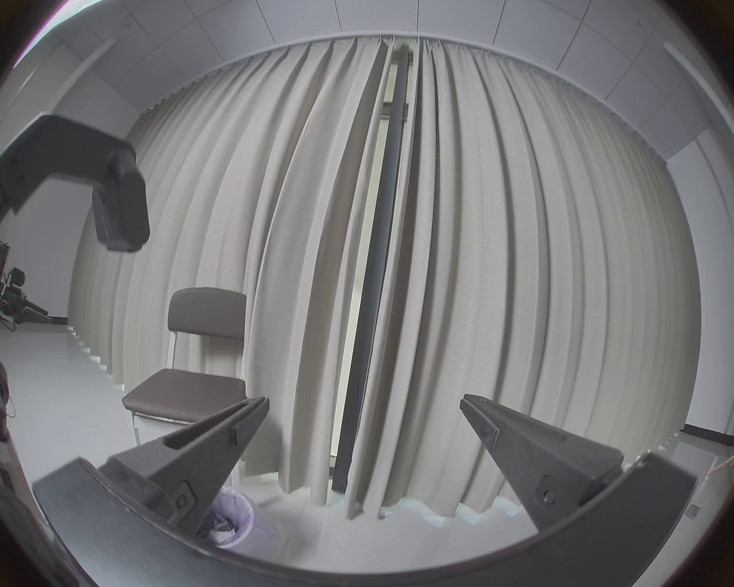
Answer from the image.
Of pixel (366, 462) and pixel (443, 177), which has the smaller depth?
Pixel (366, 462).

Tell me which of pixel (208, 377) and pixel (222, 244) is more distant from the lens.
Pixel (222, 244).

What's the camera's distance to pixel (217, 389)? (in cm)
57.8 centimetres.

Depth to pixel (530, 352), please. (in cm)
59.7 centimetres.

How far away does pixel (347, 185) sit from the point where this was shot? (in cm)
73.3 centimetres.

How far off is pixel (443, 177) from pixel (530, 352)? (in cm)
72.0 centimetres.

